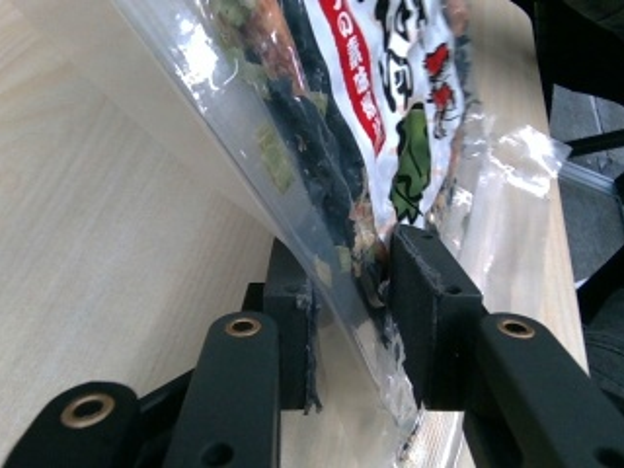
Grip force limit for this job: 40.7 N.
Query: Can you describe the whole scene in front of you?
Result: Two black gripper fingers are closed around a clear plastic package with dark and orange-brown dried contents and a white label with red, black and green printing. Below it is a light wood-look surface, with more clear plastic lying to the right. Beyond the surface's edge there is a grey floor and some dark objects.
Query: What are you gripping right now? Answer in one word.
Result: Bag
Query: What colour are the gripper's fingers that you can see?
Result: The gripper's fingers are black.
Query: Does the camera see point (227, 344) at a greater distance than the bag at (361, 117)?
Result: No.
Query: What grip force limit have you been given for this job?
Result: 40.7 N
